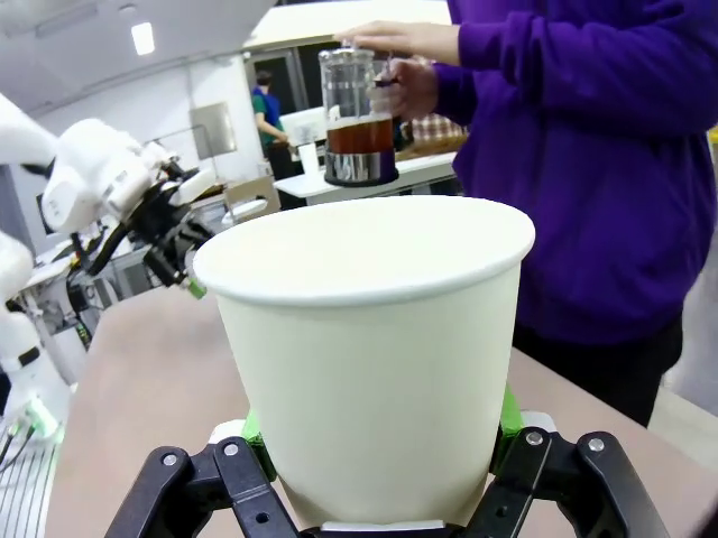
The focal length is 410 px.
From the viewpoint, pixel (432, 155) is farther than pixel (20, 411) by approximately 4.6 ft.
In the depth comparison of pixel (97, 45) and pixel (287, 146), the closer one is pixel (97, 45).
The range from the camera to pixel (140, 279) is 7.1 ft.
